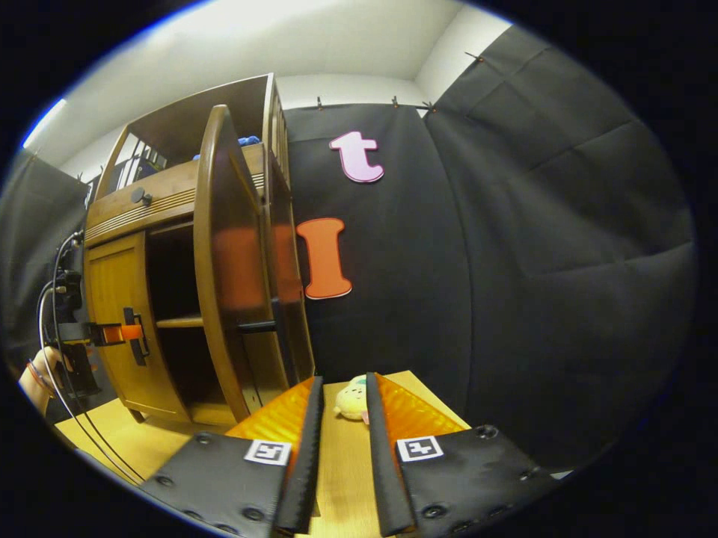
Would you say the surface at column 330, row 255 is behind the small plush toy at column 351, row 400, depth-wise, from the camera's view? yep
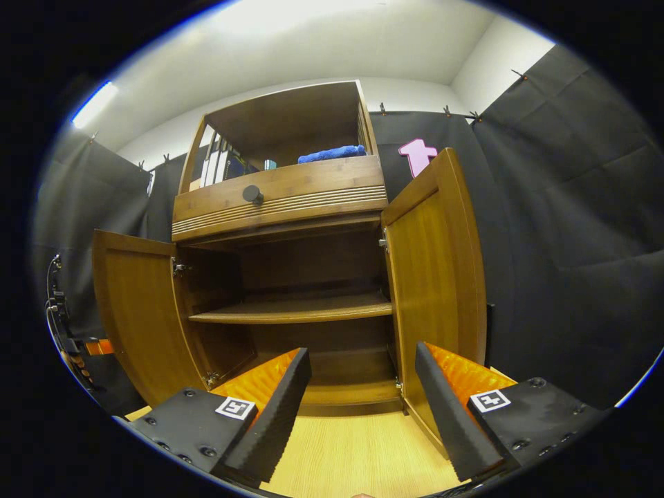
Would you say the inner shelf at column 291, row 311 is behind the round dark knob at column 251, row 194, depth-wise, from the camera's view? yep
